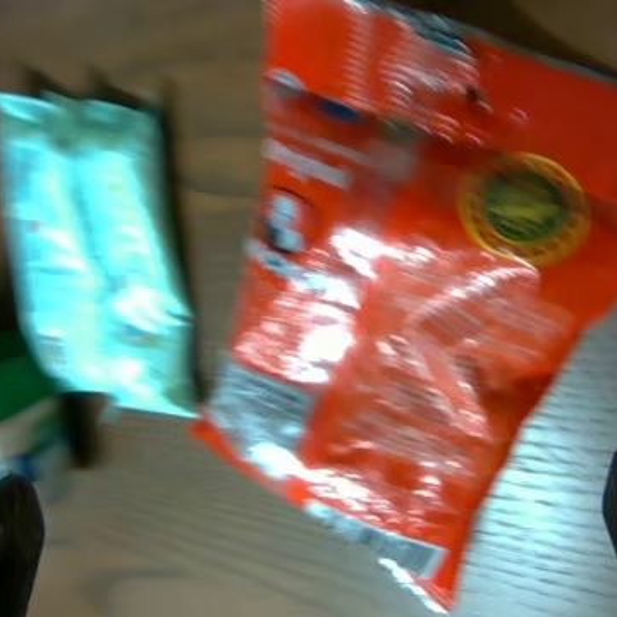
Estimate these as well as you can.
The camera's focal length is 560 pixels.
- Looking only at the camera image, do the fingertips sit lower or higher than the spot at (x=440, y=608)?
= higher
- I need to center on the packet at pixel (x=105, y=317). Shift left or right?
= left
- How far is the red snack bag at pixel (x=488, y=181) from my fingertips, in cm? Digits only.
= 8.8
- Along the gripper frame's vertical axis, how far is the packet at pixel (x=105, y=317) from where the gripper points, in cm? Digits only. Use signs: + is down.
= 2.4
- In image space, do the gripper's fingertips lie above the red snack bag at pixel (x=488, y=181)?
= no
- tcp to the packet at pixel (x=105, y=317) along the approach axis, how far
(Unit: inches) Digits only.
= 4.9
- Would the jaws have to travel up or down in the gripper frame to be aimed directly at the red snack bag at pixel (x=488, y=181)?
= up
